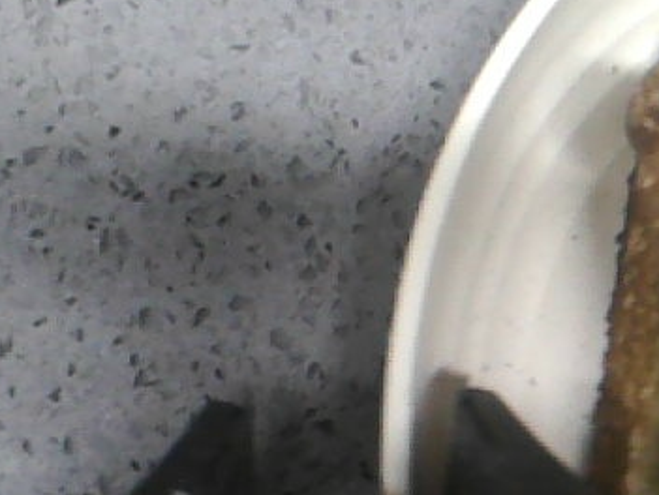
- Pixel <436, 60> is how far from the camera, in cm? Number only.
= 14.6
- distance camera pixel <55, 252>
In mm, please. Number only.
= 130
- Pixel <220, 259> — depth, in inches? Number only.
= 5.3
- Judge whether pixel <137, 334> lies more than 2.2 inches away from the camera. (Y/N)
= Y
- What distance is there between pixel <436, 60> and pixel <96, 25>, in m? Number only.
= 0.052
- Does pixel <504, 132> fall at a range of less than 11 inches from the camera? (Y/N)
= Y
